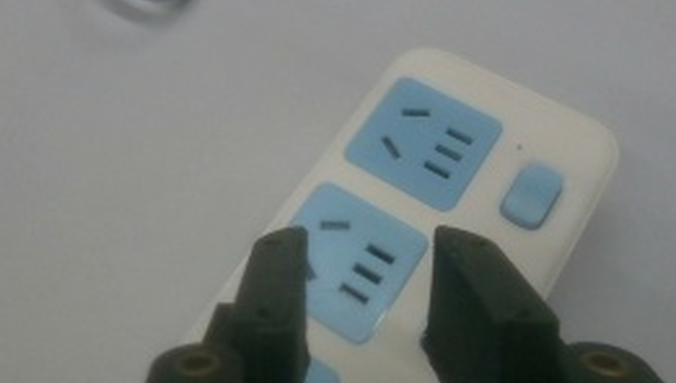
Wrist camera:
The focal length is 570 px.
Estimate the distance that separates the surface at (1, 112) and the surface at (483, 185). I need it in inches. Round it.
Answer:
~7 in
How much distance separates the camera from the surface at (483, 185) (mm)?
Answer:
Its depth is about 151 mm.
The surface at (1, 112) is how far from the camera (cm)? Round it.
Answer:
That's 21 cm.
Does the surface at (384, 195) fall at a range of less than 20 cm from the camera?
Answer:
yes
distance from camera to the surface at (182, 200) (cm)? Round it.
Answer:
Close to 19 cm.
